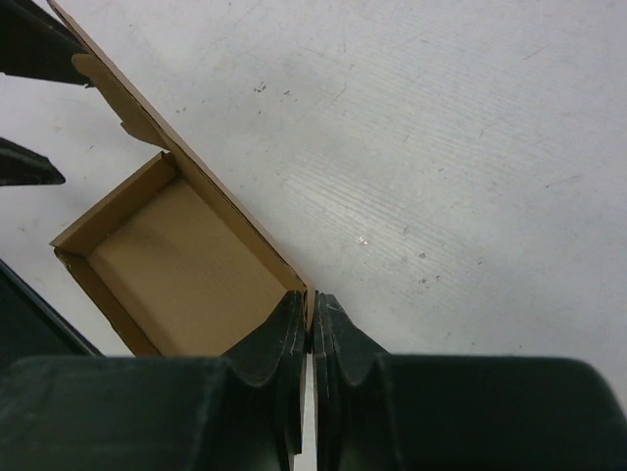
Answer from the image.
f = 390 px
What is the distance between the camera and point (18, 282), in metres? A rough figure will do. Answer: Its depth is about 0.36 metres.
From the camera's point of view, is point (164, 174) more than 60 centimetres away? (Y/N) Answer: N
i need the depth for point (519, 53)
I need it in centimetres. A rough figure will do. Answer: I'd estimate 28 centimetres.
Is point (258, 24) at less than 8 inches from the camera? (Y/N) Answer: N
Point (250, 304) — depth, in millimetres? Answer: It's roughly 220 millimetres from the lens.
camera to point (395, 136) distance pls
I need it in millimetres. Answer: Looks like 295 millimetres.
